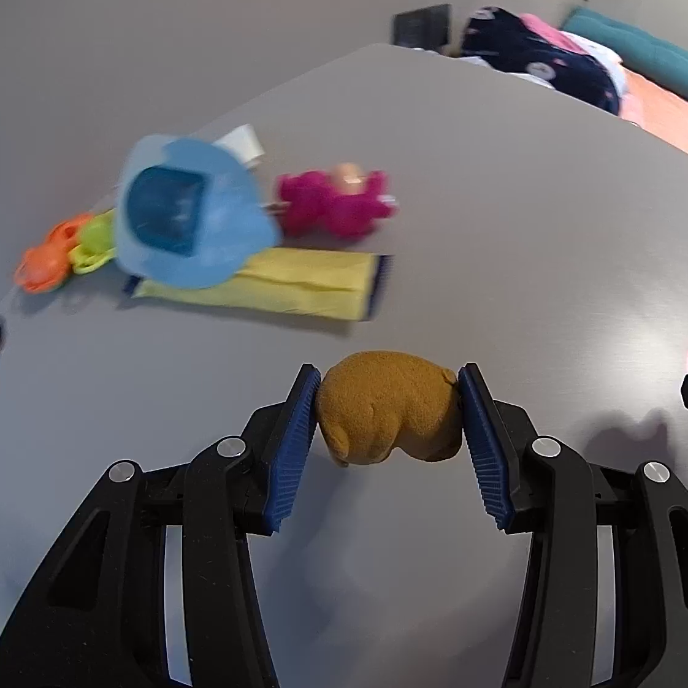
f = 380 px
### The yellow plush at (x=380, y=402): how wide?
1.6 in

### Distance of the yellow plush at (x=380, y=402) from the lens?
3.9 in

